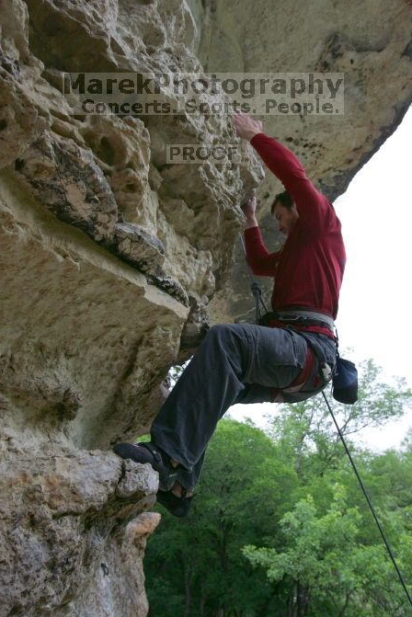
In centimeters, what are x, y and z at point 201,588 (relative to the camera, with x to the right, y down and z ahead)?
(-13, 840, 1529)

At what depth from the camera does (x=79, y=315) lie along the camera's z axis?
2655 mm

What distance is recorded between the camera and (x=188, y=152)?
3.57 m

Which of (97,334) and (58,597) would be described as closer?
(58,597)

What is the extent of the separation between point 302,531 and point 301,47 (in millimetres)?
9461

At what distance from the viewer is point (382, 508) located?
12.5 metres

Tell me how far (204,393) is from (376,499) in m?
12.5

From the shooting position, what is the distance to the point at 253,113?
195 inches

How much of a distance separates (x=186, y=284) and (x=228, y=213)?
0.75 meters

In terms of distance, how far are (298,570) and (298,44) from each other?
32.6 ft

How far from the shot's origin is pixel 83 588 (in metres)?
2.37

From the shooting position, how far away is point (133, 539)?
332 cm

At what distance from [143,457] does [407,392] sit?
59.2ft

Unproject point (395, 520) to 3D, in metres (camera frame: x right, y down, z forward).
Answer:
(4.13, 4.61, 11.06)

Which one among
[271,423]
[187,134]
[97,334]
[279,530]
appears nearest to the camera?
[97,334]

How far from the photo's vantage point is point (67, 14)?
8.79 feet

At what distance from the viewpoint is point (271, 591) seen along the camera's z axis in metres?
14.0

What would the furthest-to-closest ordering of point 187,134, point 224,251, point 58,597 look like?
point 224,251 → point 187,134 → point 58,597

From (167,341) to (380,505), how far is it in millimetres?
11921

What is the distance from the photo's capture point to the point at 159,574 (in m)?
16.3

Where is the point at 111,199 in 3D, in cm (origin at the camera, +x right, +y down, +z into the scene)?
(-45, -52, 243)

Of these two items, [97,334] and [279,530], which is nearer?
[97,334]
